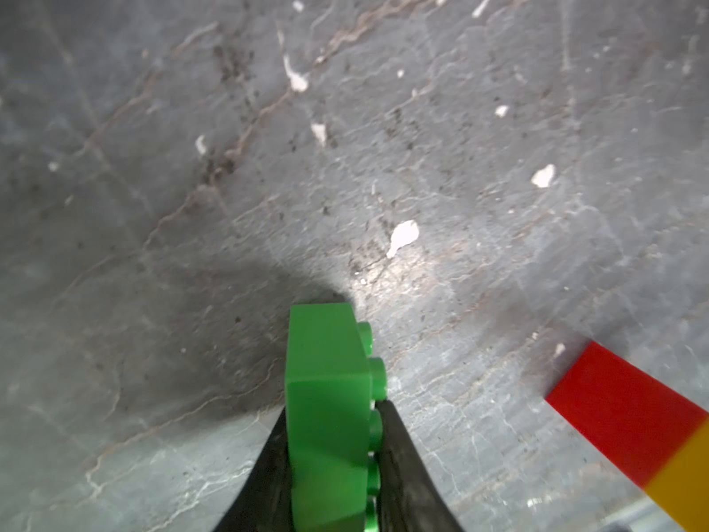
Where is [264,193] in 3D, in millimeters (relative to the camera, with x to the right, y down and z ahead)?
(-24, -18, 78)

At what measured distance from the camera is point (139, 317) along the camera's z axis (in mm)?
80

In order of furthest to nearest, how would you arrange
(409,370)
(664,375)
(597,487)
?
1. (597,487)
2. (664,375)
3. (409,370)

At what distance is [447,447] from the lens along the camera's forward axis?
0.131m

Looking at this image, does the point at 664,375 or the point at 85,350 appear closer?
the point at 85,350

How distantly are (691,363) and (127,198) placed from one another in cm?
24.5

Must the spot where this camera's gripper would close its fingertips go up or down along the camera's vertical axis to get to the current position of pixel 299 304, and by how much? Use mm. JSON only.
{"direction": "up", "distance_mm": 36}

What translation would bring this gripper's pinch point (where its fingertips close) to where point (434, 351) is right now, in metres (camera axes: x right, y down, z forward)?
(0.034, -0.018, 0.015)

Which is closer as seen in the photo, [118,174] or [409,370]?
[118,174]

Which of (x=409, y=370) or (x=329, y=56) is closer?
(x=329, y=56)

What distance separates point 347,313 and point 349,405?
0.082ft

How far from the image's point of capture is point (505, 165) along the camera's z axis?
3.69 inches

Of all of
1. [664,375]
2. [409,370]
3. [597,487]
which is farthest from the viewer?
[597,487]

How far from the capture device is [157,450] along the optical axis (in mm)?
96

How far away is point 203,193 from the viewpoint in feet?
0.243

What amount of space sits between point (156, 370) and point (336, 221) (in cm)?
6.8

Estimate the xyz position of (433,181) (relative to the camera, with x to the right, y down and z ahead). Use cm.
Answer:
(2.3, -2.4, 8.9)

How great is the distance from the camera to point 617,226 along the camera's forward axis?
114 millimetres

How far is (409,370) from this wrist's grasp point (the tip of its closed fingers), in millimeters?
31

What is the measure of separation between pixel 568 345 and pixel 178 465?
15.4cm

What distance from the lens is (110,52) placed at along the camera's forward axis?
0.060m

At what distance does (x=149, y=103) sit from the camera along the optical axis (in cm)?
6.5

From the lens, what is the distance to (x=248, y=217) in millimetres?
79

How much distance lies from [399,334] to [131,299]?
0.269 feet

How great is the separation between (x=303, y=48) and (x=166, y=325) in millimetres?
78

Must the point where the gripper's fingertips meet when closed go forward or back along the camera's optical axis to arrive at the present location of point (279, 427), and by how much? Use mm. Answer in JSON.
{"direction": "back", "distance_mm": 17}

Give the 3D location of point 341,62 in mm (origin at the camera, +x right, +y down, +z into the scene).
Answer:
(-3, -48, 72)
